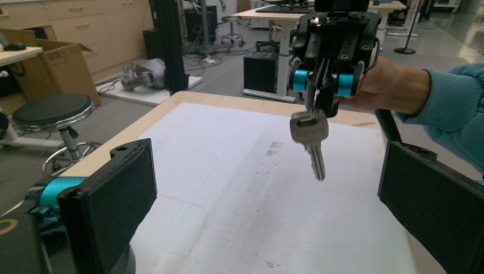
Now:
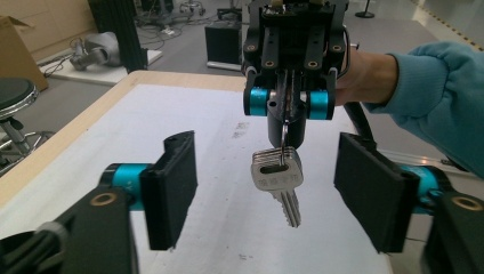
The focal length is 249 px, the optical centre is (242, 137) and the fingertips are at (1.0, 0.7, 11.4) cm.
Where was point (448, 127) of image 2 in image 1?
[482, 143]
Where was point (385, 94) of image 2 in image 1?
[417, 105]
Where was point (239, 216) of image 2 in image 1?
[269, 226]
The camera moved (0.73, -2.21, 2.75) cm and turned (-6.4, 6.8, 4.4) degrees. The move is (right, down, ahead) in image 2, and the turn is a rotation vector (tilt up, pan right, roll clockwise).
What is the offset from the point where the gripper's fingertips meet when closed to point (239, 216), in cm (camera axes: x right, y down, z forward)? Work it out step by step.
Match in image 1: (269, 226)
Lens distortion: small
Corrected for the turn = (269, 226) rotated by (6.4, -6.8, -4.4) degrees = (244, 194)
Shift in y = 194 - 216 = -22 px
Pixels from centre = 194 - 137 = 57 px
Depth = (focal length * move down - pixels from centre * move ahead) / shift = (249 * (-2.21) - 57 * 2.75) / (-22) = (-550.29 - 156.75) / (-22) = -707.04 / (-22) = 32.1 cm
Right of the camera = (x - centre x) * depth / focal length = (239 - 242) * 32.1 / 249 = -0.4 cm
Down from the camera = (y - centre y) * depth / focal length = (216 - 137) * 32.1 / 249 = 10.2 cm
From the fingertips = (right, down, depth) - fingertips = (-0.4, 10.2, 32.1) - (1.0, 0.7, 11.4) = (-1.4, 9.5, 20.7) cm
Between the fingers? no
